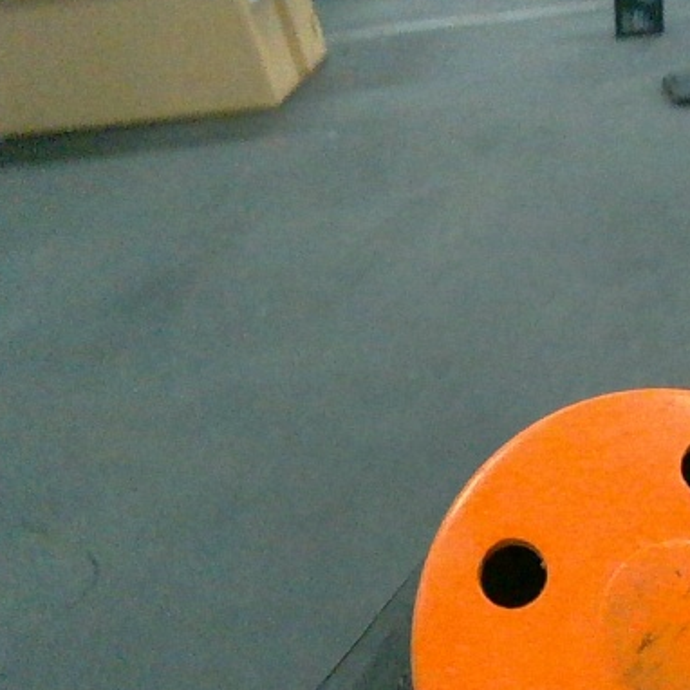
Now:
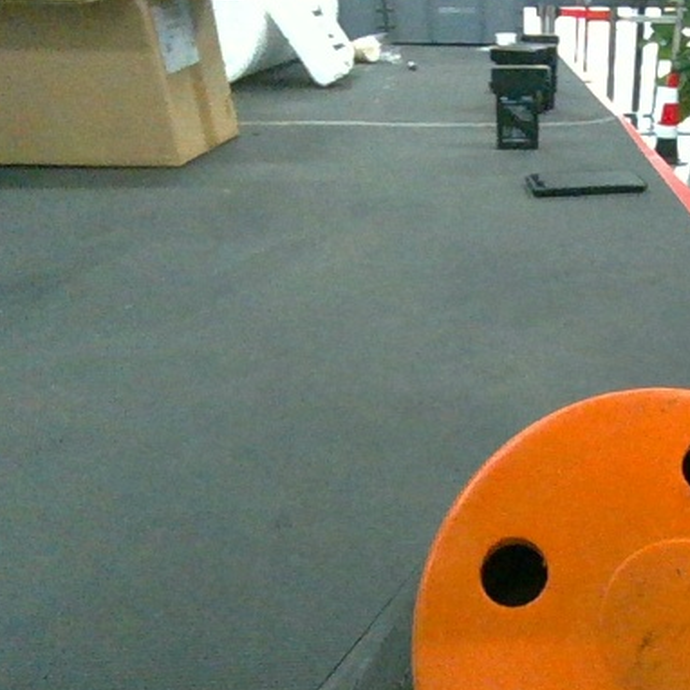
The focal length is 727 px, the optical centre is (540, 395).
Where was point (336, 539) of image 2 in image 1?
hidden
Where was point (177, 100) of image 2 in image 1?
[264, 31]
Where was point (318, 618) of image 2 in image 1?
out of view
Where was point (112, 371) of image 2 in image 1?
[266, 402]
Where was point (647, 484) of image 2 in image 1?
moved
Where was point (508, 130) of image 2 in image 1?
[628, 14]
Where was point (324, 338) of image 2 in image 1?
[483, 339]
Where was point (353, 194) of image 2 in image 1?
[469, 124]
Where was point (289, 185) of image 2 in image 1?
[397, 119]
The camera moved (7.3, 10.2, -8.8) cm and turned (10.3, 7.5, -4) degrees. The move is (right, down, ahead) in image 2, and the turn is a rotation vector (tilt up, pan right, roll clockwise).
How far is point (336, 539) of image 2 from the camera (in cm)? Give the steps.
Same point in image 1: hidden, so can't triangulate
Estimated depth: about 41.5 cm
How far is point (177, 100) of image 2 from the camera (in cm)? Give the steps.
Same point in image 1: (264, 31)
Lens distortion: small
Without the rotation = (264, 31) rotated by (-10.3, -7.5, 4) degrees = (196, 147)
Parallax in y = 147 - 100 = 47 px
Pixels from centre = 147 - 395 = -248 px
Depth = (focal length * move down - pixels from centre * move ahead) / parallax = (727 * 10.2 - (-248) * (-8.8)) / 47 = (7415.4 - 2182.4) / 47 = 5233 / 47 = 111.3 cm
